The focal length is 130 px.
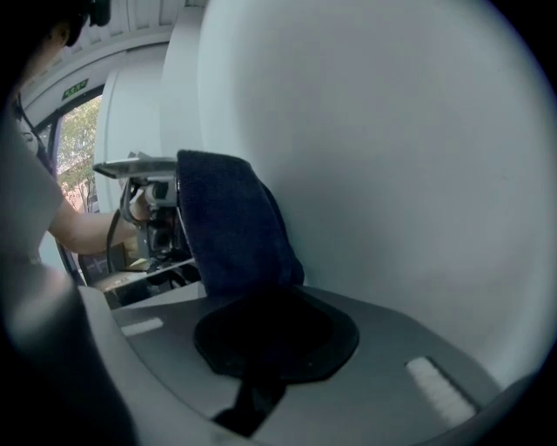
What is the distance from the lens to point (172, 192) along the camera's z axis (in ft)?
0.357

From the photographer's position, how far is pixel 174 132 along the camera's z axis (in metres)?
0.433

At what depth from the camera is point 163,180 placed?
11.0 centimetres

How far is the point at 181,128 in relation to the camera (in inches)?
17.52

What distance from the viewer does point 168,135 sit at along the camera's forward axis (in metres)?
0.422

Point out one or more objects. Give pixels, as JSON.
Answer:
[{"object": "cloth", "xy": [227, 222]}]
